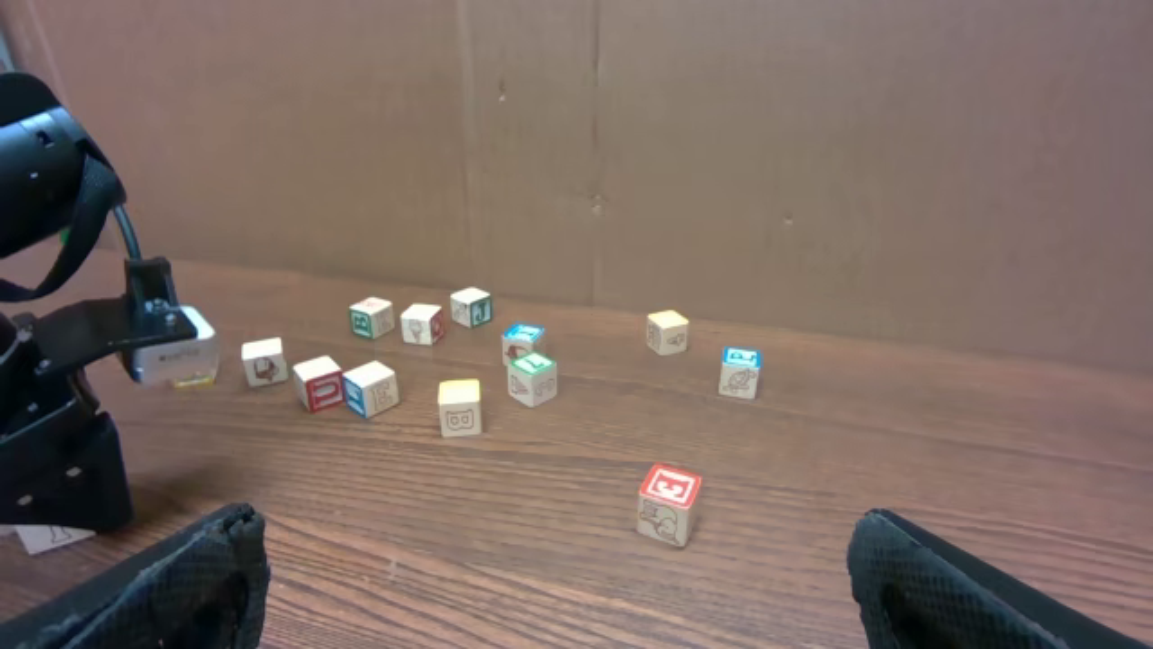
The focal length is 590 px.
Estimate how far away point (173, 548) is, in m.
0.075
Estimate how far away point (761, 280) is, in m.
0.594
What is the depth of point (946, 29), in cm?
46.7
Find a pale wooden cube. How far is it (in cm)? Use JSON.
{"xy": [458, 399], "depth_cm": 42.5}
